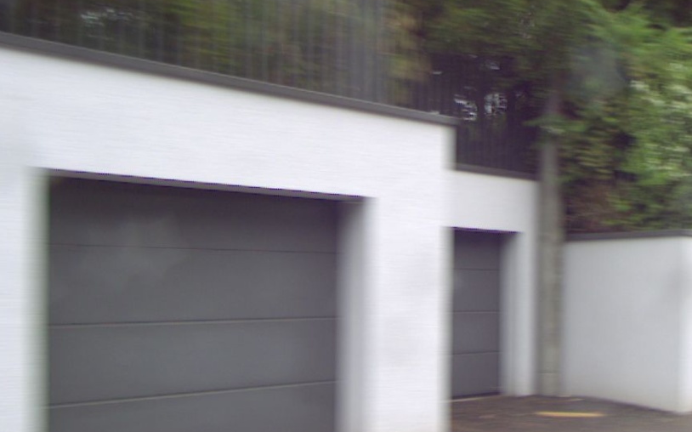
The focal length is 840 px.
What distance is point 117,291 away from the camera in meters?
6.13

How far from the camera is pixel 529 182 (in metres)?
11.0

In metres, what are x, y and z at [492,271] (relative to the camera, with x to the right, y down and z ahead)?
(1.95, 0.70, 10.97)

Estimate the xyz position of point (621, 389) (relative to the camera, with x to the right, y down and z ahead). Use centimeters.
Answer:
(343, 207, 1004)

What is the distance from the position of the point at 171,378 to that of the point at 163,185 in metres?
1.36

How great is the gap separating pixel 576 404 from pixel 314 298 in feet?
16.3

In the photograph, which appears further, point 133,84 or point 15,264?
point 133,84

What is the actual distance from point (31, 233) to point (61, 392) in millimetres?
1051

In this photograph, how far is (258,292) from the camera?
6.75 metres

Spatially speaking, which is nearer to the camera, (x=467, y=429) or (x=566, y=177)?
(x=467, y=429)

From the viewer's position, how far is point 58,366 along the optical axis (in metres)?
5.89

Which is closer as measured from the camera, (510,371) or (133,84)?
(133,84)

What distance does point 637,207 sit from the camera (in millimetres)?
10260

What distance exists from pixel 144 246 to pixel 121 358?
796 millimetres

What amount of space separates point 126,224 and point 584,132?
253 inches

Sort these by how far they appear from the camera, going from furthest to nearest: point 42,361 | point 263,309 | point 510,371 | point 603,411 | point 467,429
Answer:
point 510,371
point 603,411
point 467,429
point 263,309
point 42,361

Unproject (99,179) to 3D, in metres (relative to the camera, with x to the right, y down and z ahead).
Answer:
(-1.67, -0.22, 5.98)

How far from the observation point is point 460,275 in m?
10.7

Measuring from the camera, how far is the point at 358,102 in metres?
6.87

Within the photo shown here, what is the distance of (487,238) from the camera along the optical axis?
10.9 metres

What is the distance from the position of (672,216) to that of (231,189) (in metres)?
5.94

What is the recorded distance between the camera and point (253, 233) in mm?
6741

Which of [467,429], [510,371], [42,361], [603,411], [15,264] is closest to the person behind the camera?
[15,264]
